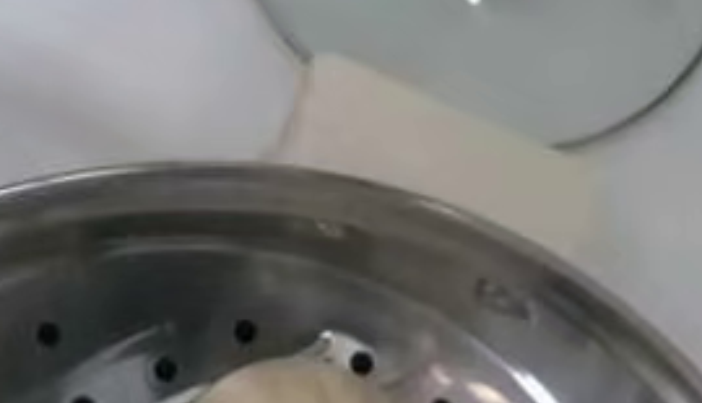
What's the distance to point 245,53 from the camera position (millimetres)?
I'd estimate 410 mm.

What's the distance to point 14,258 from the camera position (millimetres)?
I'd estimate 217 mm.

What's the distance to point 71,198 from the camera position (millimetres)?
I'd estimate 171 mm.

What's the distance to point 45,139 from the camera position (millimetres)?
I'd estimate 378 mm.

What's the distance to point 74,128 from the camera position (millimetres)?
I'd estimate 383 mm.

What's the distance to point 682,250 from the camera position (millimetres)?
I'd estimate 449 mm.

